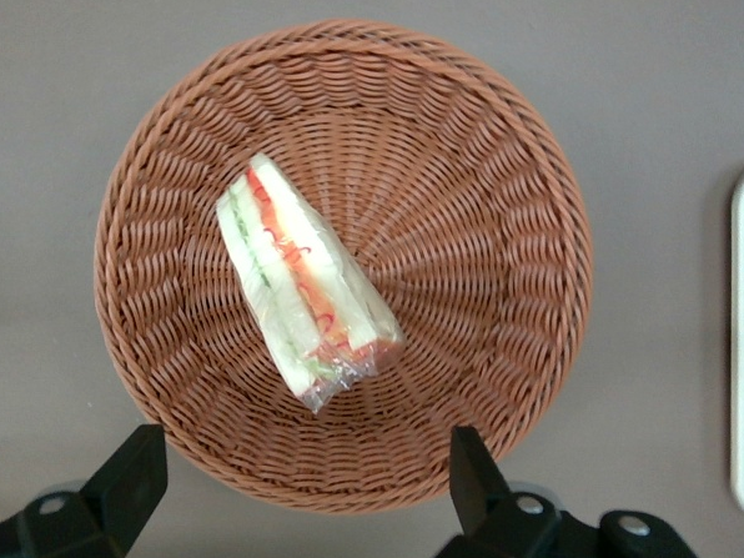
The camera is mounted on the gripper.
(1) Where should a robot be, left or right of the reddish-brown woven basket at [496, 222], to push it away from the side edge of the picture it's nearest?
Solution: right
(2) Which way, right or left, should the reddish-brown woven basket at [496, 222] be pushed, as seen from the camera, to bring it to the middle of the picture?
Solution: left
